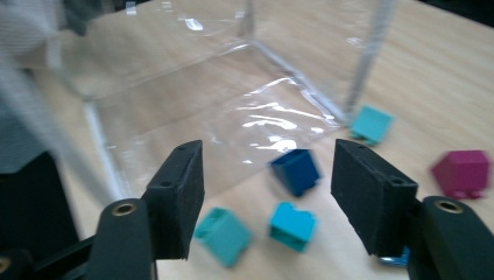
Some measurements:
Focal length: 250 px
### Measure the width of the dark blue block seen at (297, 170) from the image. (Unit: centimetres) Answer in a sentence.
That'd be about 3.4 cm.

### Estimate the camera's range to the dark blue block seen at (297, 170). (Unit: centimetres) Tell me briefly.
Roughly 21.8 cm.

